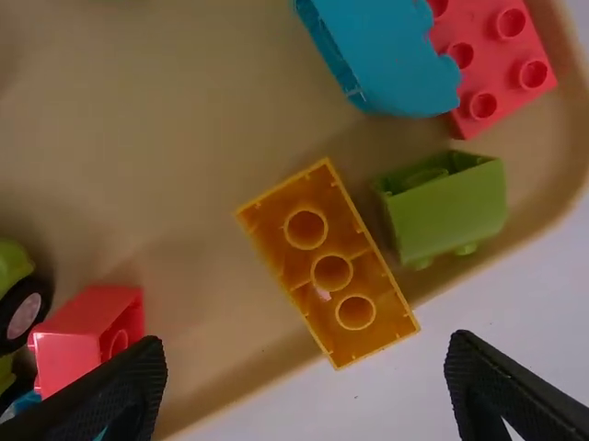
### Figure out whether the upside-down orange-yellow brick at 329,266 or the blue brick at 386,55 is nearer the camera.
blue brick

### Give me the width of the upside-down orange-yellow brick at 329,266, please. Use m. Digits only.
0.032

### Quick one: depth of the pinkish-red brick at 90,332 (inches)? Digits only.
4.3

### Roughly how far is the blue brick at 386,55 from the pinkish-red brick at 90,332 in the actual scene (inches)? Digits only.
4.6

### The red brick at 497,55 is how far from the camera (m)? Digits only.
0.106

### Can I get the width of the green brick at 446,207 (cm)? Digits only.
3.3

